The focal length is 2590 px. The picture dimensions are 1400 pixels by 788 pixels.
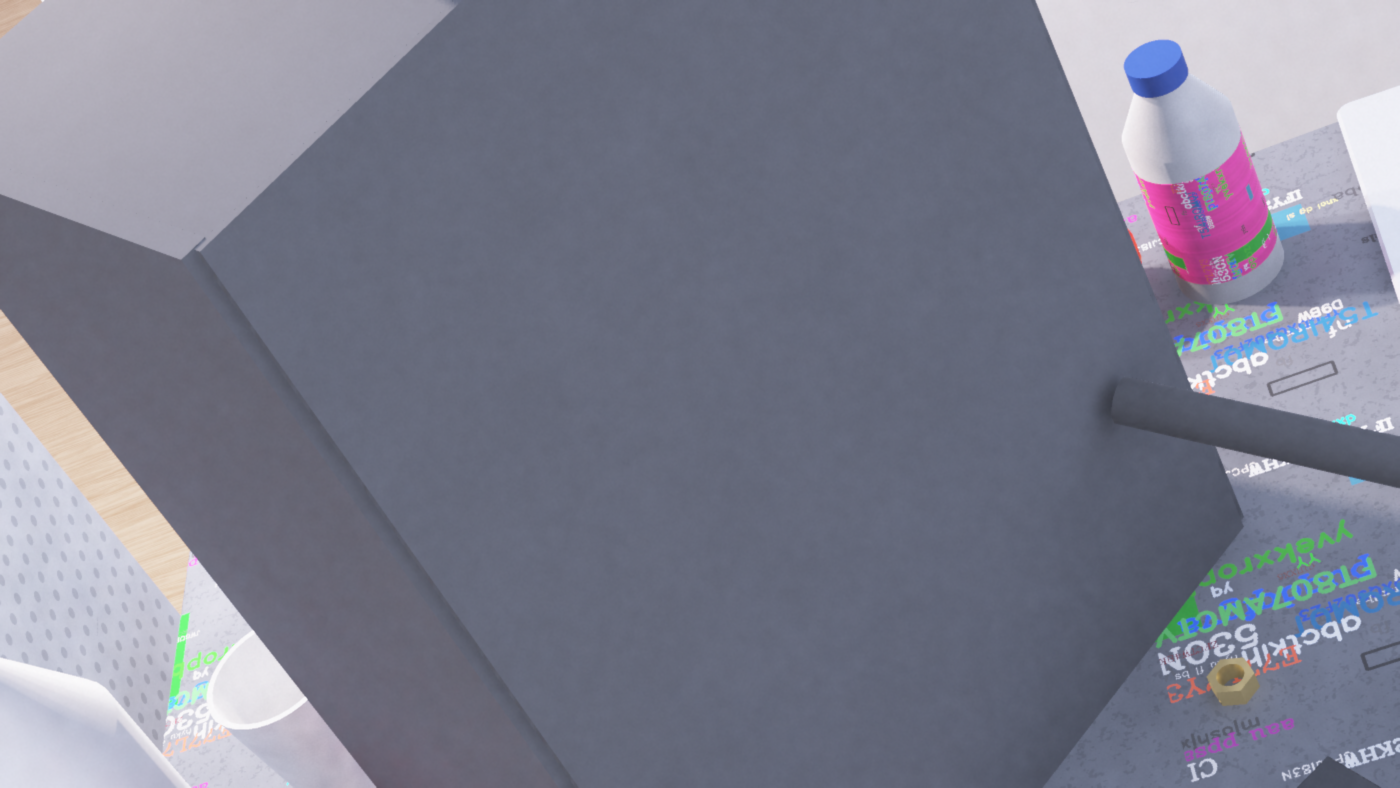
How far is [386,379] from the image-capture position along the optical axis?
87.7cm

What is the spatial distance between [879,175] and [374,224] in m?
0.243

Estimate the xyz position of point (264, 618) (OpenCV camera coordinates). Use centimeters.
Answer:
(-18.5, 9.5, 110.3)

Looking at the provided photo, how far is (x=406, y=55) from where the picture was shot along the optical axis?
85.1 centimetres

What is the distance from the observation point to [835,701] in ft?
3.533

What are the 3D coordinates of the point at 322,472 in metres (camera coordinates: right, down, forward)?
(-0.129, 0.027, 0.883)

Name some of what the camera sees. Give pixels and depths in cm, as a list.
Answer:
- nut (1231, 672): 119.0 cm

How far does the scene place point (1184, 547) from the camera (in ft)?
4.020

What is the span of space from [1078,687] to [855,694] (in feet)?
0.505

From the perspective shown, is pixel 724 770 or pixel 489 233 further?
pixel 724 770

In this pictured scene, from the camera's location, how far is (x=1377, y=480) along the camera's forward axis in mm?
1091

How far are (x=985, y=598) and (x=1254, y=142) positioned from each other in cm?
78.8

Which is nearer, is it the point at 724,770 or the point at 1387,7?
the point at 724,770

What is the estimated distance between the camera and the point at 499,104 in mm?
882

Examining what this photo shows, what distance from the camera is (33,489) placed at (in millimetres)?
1526

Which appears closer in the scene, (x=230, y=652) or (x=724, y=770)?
(x=724, y=770)

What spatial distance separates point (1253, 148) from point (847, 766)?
0.869 metres

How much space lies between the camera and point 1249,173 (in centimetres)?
133.6
